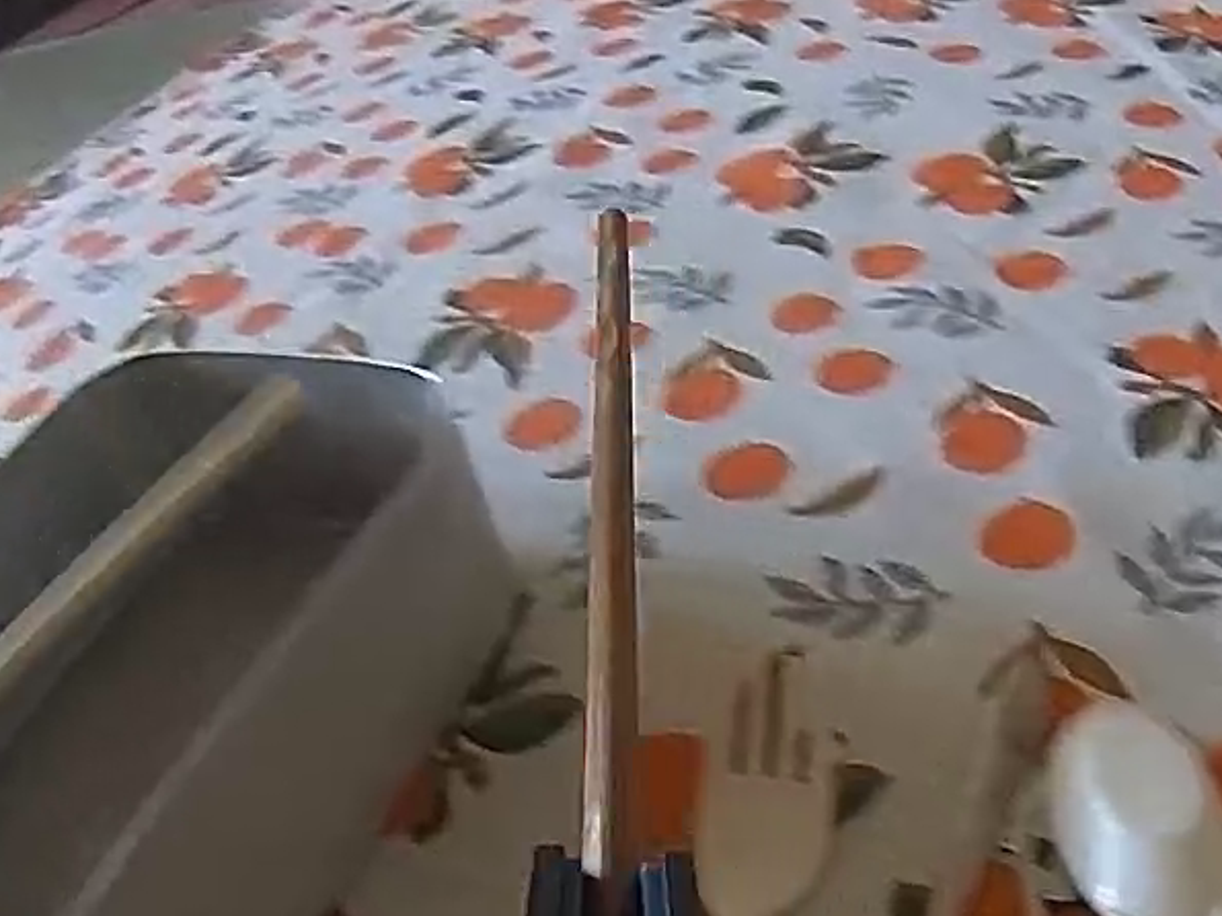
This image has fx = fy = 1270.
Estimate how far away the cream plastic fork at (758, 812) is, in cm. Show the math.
True size: about 2.5 cm
Edges: (698, 802), (834, 825)
Size in the image = sqrt((834 - 698)^2 + (825 - 802)^2) = 138 px
Depth = focal length * true size / size in the image = 1270 * 2.5 / 138 = 23.0 cm
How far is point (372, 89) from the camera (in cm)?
57.7
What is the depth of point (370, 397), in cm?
28.0
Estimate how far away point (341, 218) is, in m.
0.468
